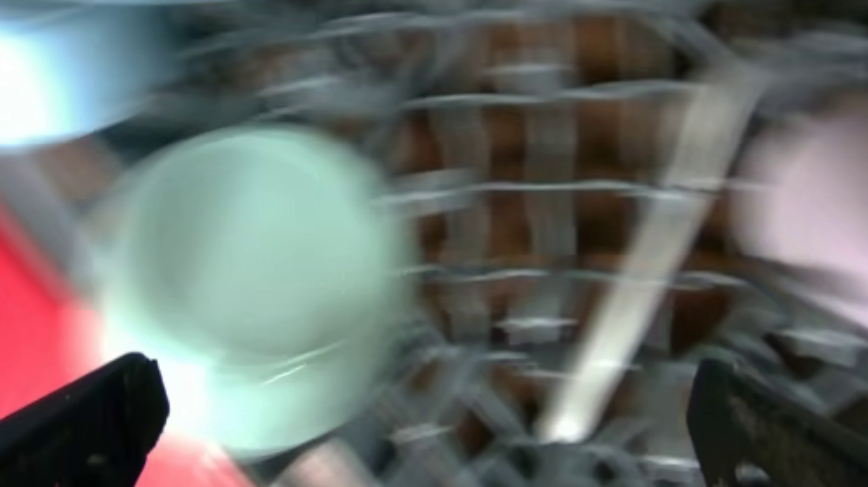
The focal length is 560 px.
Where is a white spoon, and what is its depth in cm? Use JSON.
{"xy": [654, 248], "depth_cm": 22.8}
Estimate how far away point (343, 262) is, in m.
0.195
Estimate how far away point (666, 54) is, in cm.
22.3
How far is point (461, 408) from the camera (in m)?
0.253
